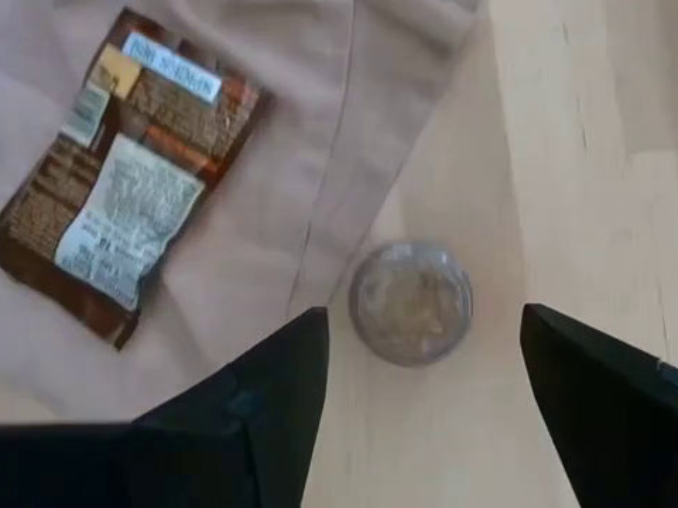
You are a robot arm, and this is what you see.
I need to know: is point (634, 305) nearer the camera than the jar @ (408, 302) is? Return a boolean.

False

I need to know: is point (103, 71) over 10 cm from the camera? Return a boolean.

True

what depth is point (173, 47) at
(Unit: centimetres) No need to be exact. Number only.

19

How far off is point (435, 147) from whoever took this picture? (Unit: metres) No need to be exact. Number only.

0.19

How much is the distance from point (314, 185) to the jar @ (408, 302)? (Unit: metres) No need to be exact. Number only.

0.08

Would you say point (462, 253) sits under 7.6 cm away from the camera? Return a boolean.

False

